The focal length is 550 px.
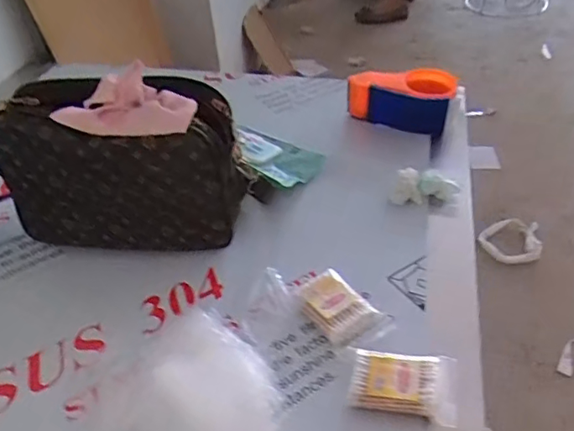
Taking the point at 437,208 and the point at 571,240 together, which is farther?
the point at 571,240

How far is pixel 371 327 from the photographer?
0.520 m

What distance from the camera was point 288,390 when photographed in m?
0.486

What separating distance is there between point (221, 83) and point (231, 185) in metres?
0.399

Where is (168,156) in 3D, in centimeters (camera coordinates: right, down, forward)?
(-11.3, -5.6, 52.8)

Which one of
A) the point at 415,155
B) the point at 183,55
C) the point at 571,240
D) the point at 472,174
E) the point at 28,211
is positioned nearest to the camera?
the point at 28,211

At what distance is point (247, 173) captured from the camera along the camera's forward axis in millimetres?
610

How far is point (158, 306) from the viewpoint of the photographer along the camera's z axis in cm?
57.3

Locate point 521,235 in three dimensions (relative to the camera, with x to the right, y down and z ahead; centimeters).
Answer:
(57.2, 4.9, 131.5)

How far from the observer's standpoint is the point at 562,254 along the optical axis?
121.4 cm

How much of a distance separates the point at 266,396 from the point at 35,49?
866mm

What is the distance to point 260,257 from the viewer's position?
70.3cm

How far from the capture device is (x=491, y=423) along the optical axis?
93.0 cm

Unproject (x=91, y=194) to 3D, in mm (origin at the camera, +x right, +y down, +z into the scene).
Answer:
(-198, -21, 566)

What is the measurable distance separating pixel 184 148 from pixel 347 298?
0.705 ft

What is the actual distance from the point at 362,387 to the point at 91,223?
0.331m

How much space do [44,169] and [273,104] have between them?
0.409m

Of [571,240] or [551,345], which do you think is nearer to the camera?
[551,345]

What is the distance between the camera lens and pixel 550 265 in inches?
46.83

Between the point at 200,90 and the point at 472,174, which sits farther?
the point at 472,174

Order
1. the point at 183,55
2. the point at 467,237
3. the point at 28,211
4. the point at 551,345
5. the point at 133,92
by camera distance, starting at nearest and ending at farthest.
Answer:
1. the point at 133,92
2. the point at 28,211
3. the point at 467,237
4. the point at 551,345
5. the point at 183,55

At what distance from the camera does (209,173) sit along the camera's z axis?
552mm

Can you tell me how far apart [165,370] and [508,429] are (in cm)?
69.2
